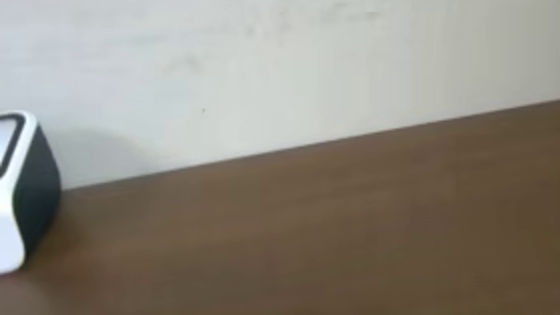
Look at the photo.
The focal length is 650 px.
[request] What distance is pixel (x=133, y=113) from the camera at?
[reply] Approx. 629 millimeters.
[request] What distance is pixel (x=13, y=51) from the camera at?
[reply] Approx. 608 millimeters.
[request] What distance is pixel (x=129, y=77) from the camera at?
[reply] Approx. 615 millimeters.
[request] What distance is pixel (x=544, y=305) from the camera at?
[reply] Approx. 359 millimeters.
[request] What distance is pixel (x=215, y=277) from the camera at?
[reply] Approx. 466 millimeters.
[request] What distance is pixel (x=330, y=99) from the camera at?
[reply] Approx. 621 millimeters.
